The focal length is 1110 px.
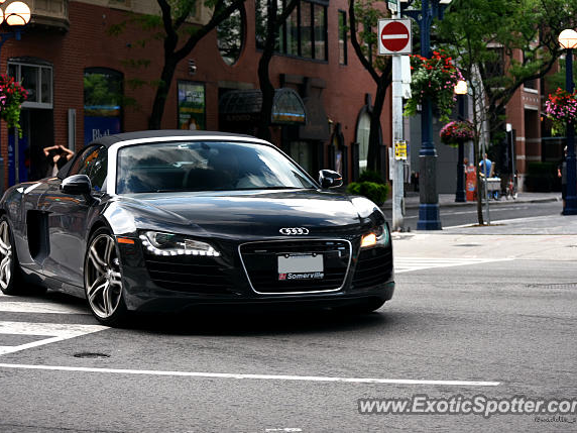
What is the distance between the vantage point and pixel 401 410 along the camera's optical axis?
5567 millimetres

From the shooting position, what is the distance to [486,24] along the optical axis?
115 feet

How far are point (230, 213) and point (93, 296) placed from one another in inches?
58.9

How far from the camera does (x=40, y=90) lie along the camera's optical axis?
1242 inches

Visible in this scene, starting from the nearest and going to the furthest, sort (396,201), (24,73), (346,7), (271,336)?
(271,336) → (396,201) → (24,73) → (346,7)

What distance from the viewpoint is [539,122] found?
240 ft

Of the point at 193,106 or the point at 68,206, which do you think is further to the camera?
the point at 193,106

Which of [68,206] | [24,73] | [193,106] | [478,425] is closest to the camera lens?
[478,425]

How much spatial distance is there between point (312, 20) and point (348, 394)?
134 feet

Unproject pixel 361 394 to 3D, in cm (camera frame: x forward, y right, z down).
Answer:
(595, 39, 95)

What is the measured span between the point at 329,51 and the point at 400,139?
81.8ft

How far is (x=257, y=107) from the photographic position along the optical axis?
38.2m

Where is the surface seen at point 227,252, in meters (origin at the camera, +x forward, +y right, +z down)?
(7.77, -0.43, 0.25)

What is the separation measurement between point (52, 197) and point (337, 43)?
3856 centimetres

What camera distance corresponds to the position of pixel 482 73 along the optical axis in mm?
39996

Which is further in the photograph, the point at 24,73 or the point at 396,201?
the point at 24,73

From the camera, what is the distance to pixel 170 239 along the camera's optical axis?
25.8ft

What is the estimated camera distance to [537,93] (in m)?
72.3

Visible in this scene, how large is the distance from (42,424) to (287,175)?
4499mm

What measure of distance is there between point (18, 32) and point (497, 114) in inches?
960

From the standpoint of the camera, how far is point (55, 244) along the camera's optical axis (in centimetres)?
977

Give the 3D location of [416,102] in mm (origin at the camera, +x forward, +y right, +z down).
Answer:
(24039, 2766, -2471)

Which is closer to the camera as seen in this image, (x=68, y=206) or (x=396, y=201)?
(x=68, y=206)
